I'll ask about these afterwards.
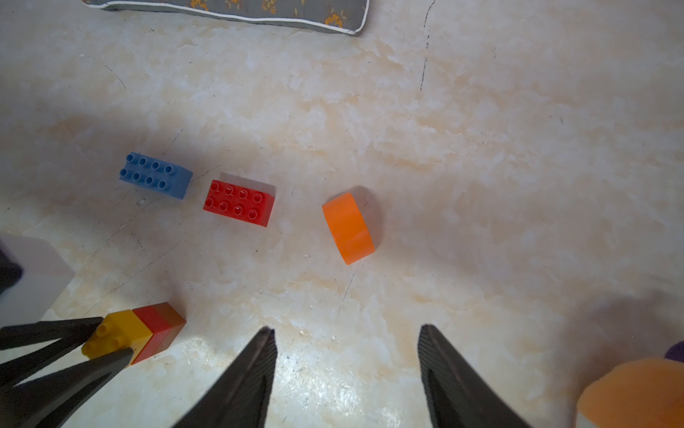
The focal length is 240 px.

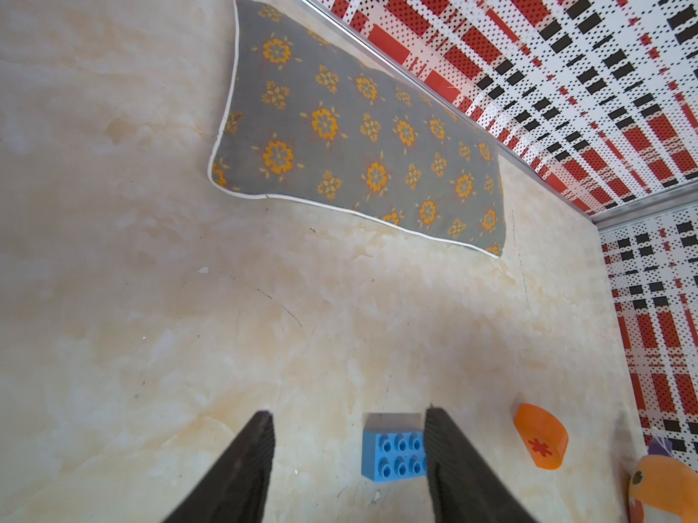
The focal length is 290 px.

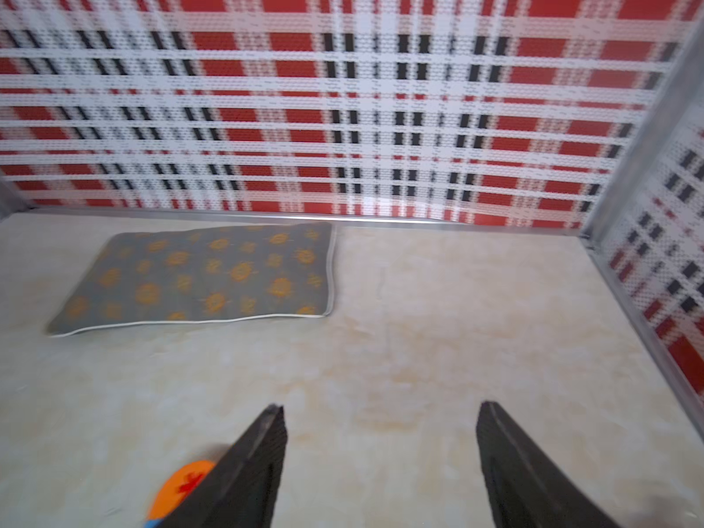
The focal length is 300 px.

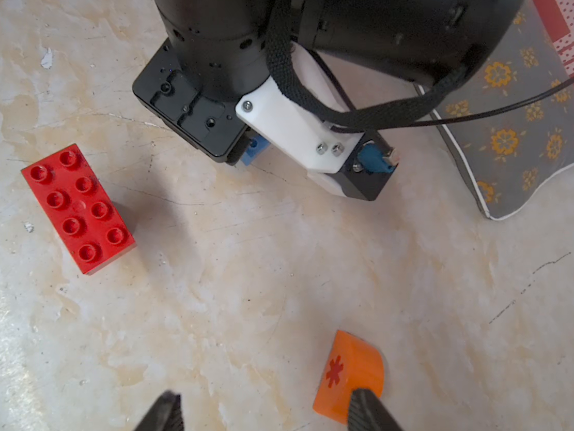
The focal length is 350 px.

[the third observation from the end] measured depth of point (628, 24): 38.8 cm
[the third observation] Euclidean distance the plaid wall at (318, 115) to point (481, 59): 26.8 cm
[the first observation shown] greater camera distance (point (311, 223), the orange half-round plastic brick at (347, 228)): point (311, 223)
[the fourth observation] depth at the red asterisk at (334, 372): 28.3 cm
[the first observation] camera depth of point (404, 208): 25.8 cm
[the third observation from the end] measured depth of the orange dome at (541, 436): 34.6 cm
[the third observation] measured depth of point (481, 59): 41.7 cm
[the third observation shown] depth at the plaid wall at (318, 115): 51.1 cm
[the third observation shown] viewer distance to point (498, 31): 39.1 cm
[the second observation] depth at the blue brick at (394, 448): 24.5 cm
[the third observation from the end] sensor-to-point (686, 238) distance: 61.9 cm
